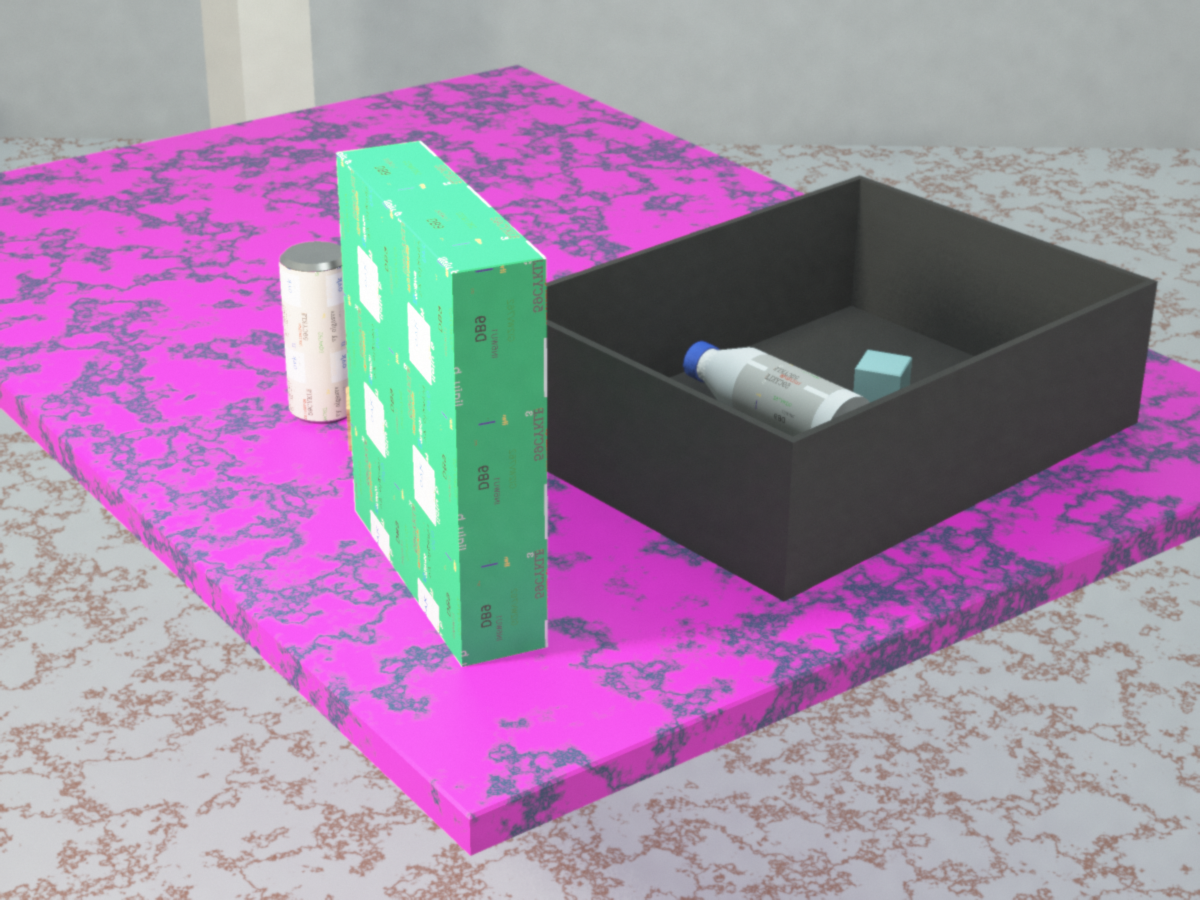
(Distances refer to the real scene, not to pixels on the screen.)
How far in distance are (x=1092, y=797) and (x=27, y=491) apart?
5.106ft

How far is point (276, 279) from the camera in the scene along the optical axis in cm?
188.5

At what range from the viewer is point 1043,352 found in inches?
59.88

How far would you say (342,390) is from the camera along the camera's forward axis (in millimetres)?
1626

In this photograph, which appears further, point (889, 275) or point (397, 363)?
point (889, 275)

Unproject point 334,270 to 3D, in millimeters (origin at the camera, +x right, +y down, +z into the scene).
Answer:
(-198, -134, 1578)

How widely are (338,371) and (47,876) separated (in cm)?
93.5

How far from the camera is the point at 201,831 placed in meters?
2.354

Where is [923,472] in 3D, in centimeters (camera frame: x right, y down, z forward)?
(22.5, 1.6, 147.1)

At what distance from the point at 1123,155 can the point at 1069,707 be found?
2.038m

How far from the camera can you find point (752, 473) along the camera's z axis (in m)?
1.396

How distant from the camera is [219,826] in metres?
2.362

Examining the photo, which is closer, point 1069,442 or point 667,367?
point 1069,442

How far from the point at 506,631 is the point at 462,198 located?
10.80 inches

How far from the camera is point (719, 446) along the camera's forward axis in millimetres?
1412

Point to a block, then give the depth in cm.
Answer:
(881, 374), 163.7 cm

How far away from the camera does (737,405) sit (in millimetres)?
1618

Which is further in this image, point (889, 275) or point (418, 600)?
point (889, 275)

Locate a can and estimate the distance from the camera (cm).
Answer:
(315, 331), 159.5 cm
